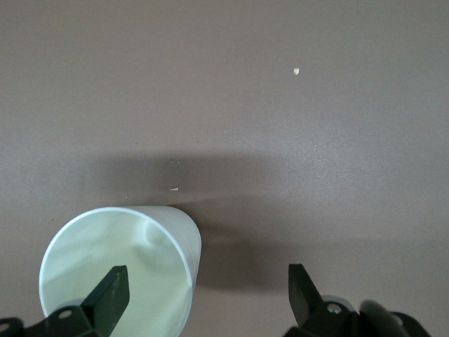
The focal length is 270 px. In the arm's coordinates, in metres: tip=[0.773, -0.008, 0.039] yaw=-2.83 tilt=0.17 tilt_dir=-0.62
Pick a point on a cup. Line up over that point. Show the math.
Cup: pixel (133, 252)
Going straight down, the gripper lands at: (208, 268)
Error right in the image ≈ -0.065 m
Error up in the image ≈ -0.002 m
Image right, in the arm's axes = (cos(yaw), sin(yaw)) = (cos(-2.83), sin(-2.83)) = (-0.952, -0.307)
Image up, in the arm's axes = (-sin(yaw), cos(yaw)) = (0.307, -0.952)
Move = error right * image right + error up * image up = -0.065 * (-0.952, -0.307) + (-0.002) * (0.307, -0.952) = (0.061, 0.022) m
New position = tip + move = (0.773, -0.008) + (0.061, 0.022) = (0.834, 0.014) m
Length of the move = sqrt(0.061^2 + 0.022^2) = 0.065 m
Lined up before moving (within 0.02 m)? 0.065 >= 0.02, so no
